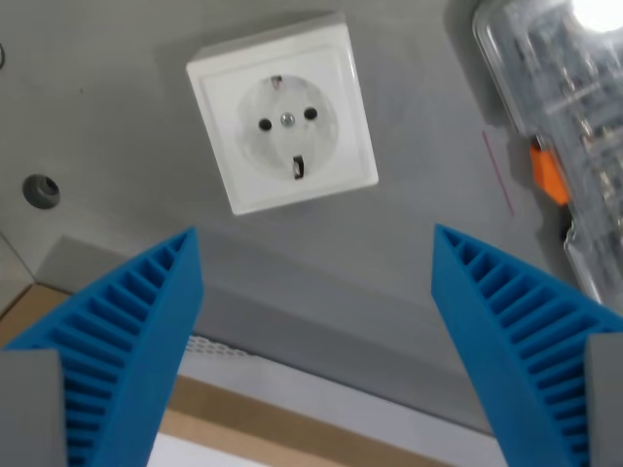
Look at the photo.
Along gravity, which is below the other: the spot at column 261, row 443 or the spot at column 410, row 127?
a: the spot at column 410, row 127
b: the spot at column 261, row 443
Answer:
a
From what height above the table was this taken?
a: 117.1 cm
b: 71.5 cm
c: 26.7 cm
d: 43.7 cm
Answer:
c
